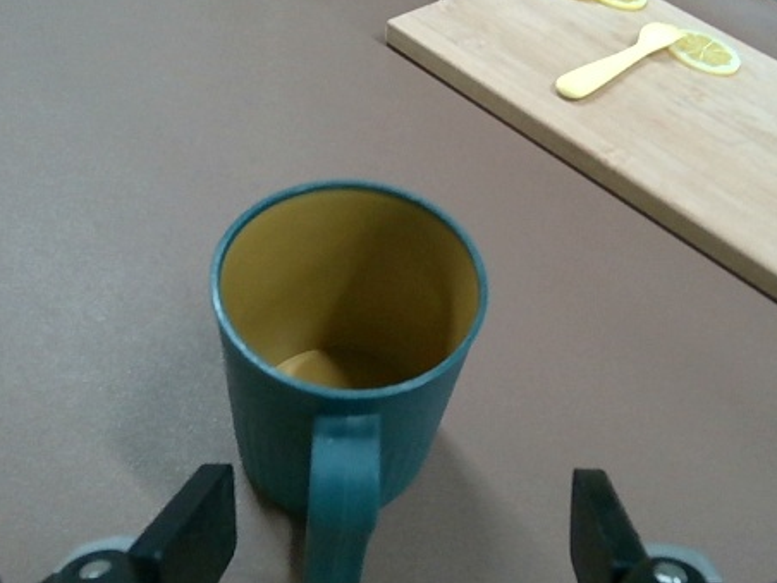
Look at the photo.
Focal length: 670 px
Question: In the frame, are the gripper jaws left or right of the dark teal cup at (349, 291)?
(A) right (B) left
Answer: A

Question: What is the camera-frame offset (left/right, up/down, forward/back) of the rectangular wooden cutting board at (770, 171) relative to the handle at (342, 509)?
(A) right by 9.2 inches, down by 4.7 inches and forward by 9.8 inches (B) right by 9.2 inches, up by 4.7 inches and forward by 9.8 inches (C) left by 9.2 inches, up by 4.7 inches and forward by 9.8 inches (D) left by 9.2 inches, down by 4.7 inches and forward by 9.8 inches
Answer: B

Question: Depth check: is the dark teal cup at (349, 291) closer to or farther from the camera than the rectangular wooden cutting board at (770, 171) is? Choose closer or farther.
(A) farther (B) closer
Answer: B

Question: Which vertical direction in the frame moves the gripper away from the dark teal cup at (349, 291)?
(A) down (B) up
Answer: A

